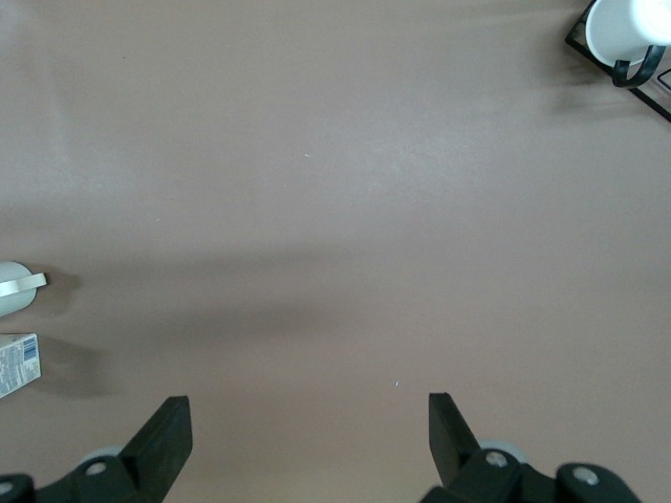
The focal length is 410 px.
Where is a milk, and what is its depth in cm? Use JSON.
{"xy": [16, 361], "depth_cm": 59.3}
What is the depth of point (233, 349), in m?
0.624
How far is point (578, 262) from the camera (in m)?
0.591
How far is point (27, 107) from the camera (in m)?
0.576
